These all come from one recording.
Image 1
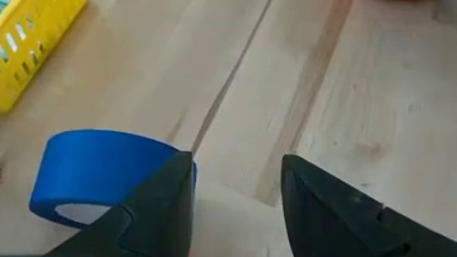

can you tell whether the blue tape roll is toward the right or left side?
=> left
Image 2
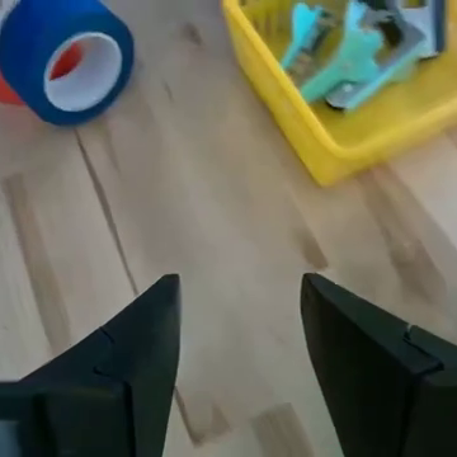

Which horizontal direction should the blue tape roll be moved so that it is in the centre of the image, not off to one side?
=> right
